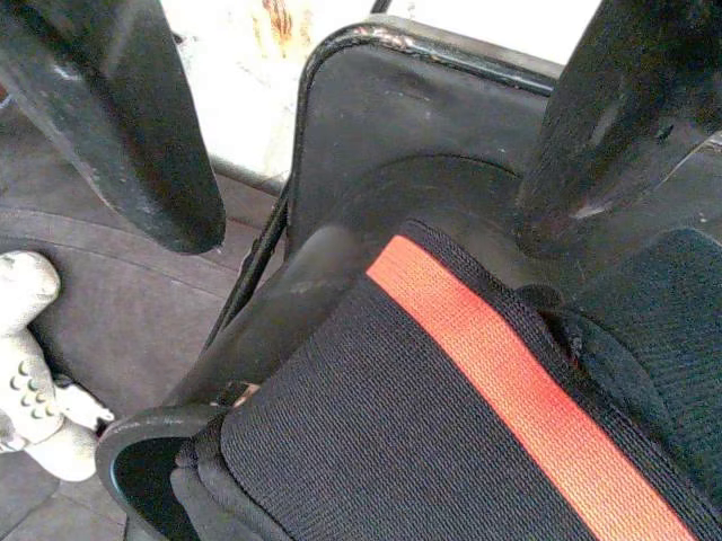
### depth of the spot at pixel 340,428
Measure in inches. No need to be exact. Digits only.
4

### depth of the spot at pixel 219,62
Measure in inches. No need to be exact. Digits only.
30

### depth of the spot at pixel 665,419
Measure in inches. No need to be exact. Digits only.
3

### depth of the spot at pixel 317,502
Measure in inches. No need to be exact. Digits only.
4

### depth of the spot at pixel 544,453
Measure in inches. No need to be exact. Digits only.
3

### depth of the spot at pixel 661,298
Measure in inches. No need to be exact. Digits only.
3

